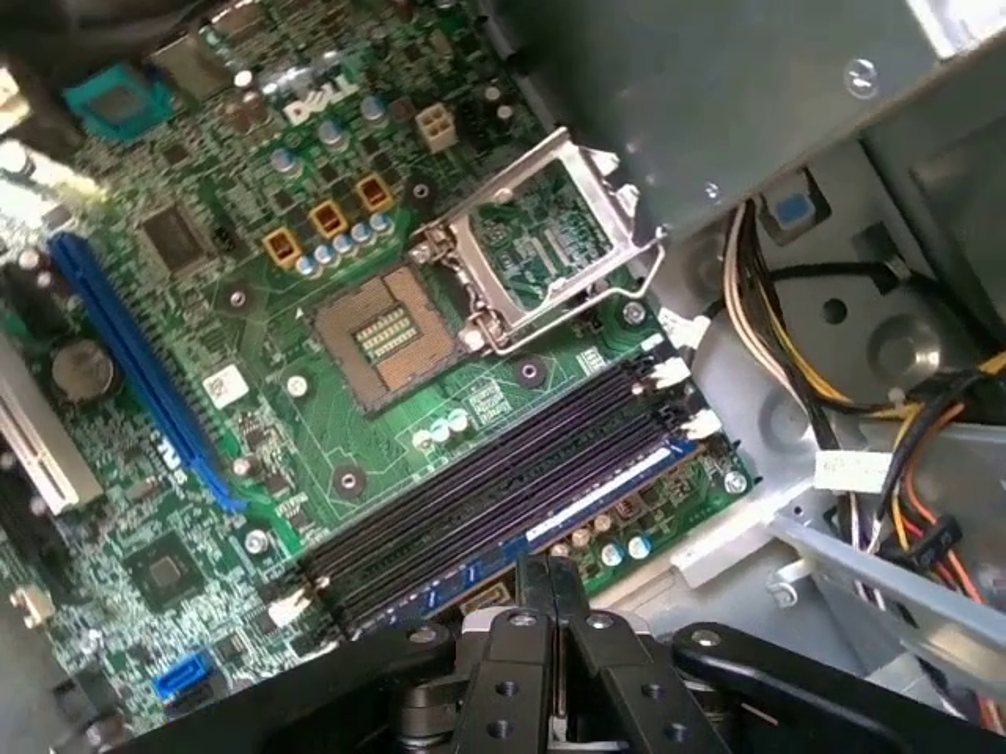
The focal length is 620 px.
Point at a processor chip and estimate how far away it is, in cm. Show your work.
Position in the image: (382, 330)
Edges: (358, 290), (415, 385)
Size in the image = √((415 - 358)² + (385 - 290)²) = 111 px
Physical size ≈ 3.9 cm
Depth = focal length · physical size / size in the image = 620 · 3.9 / 111 = 21.8 cm
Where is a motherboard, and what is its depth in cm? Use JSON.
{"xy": [340, 385], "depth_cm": 22.1}
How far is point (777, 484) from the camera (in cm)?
23.8
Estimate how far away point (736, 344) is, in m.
0.237
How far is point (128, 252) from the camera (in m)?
0.217
